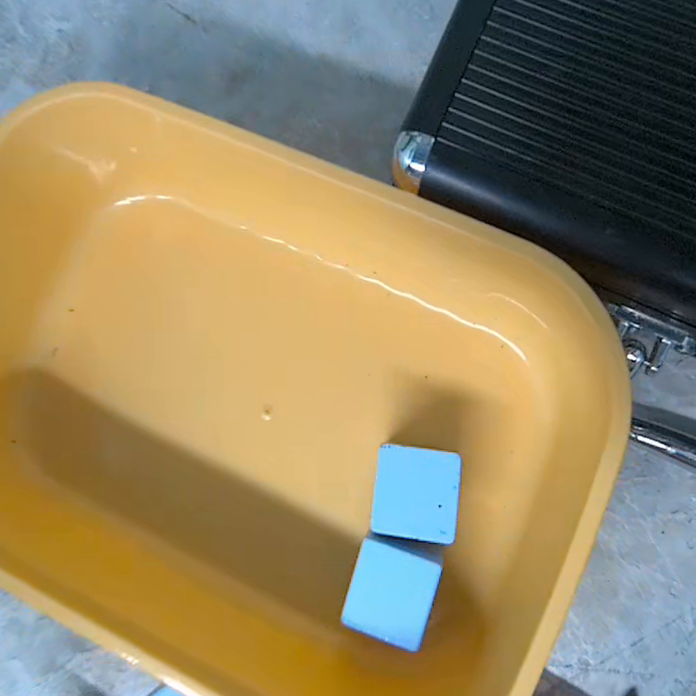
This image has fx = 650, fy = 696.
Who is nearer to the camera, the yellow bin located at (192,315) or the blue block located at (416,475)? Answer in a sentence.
Of the yellow bin located at (192,315) and the blue block located at (416,475), the camera is closer to the blue block.
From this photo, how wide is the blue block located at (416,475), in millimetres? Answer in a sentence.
The blue block located at (416,475) measures 29mm across.
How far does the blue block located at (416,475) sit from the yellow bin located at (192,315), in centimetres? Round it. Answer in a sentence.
The estimated distance from the blue block located at (416,475) to the yellow bin located at (192,315) is 12cm.
